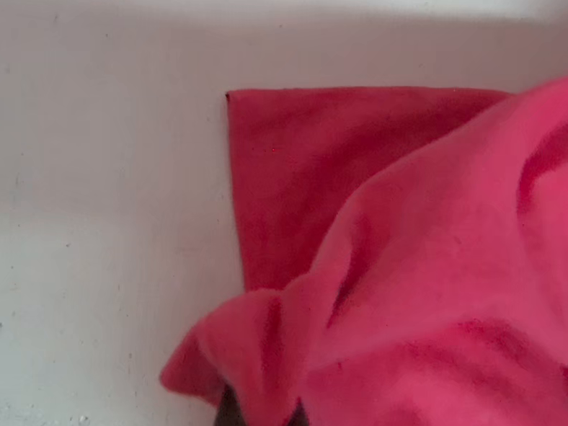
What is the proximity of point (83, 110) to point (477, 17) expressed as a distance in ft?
0.663

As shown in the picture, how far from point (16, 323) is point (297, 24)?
6.44 inches

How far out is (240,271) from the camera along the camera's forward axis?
0.207 meters

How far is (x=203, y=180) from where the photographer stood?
8.00 inches

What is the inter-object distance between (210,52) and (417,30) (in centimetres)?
10.8

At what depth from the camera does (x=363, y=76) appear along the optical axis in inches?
8.98

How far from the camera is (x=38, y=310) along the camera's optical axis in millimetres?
183

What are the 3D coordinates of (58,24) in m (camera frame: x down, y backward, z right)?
(-0.072, -0.185, -0.093)

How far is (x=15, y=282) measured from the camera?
18.0 centimetres

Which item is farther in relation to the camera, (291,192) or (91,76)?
(291,192)

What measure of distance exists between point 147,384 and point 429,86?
17.9 centimetres

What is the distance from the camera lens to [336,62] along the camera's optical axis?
22.4cm

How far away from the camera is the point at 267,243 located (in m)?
0.209

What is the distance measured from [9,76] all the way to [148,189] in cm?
6.9

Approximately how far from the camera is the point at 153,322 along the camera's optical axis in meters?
0.196

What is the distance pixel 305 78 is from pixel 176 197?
0.256 ft

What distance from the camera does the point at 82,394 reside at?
0.616 ft

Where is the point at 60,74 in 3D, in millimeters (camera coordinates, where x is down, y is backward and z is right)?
(-53, -185, -91)

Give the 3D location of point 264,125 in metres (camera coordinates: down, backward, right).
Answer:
(-0.037, -0.210, -0.009)
